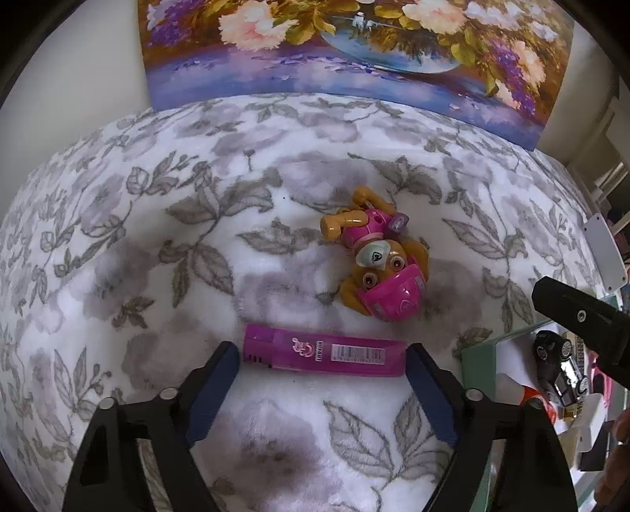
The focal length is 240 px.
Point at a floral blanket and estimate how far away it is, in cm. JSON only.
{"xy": [197, 236], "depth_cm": 13.7}
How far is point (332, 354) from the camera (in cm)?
10.7
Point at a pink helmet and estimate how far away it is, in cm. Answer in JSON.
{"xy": [395, 296], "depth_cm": 9.9}
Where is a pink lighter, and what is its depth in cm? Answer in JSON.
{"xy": [325, 355], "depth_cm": 10.6}
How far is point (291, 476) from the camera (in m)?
0.090
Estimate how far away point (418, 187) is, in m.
0.163
